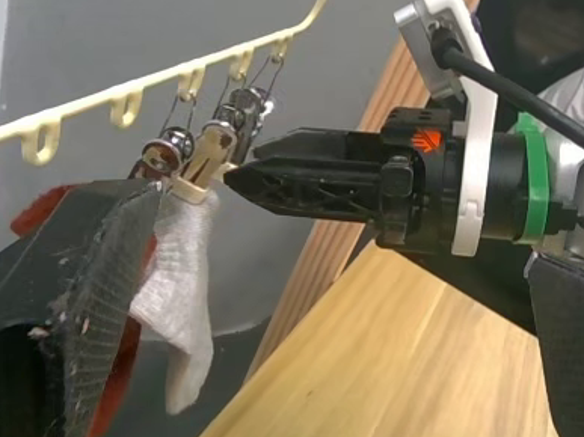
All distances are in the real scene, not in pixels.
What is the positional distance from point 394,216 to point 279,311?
0.500 meters

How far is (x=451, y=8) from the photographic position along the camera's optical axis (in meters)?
0.222

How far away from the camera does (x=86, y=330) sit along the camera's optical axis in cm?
7.0

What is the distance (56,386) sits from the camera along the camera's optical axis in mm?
64

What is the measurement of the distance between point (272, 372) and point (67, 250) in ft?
1.524

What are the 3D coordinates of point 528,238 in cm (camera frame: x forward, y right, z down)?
(24.8, 10.0, 0.9)

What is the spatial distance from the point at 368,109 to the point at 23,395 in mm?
486

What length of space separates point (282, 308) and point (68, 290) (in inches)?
26.11

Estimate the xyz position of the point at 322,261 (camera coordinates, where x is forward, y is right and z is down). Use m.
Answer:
(0.628, 0.030, 0.046)

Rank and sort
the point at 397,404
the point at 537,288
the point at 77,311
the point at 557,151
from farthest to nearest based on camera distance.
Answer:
1. the point at 397,404
2. the point at 557,151
3. the point at 537,288
4. the point at 77,311

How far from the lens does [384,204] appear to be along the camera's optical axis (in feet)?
0.794

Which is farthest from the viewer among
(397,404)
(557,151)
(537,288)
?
(397,404)

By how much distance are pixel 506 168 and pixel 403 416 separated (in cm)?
30.7

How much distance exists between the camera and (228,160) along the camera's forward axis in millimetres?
235

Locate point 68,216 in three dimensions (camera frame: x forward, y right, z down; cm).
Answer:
(7.8, -2.9, 0.0)

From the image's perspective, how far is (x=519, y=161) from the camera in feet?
0.788

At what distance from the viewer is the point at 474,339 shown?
23.61 inches

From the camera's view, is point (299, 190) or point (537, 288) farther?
point (299, 190)

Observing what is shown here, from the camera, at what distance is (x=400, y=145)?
0.243 m

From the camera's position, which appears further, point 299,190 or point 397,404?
point 397,404

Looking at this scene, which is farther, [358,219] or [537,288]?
[358,219]

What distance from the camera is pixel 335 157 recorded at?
25.1 centimetres

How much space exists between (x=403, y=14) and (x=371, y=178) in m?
0.067
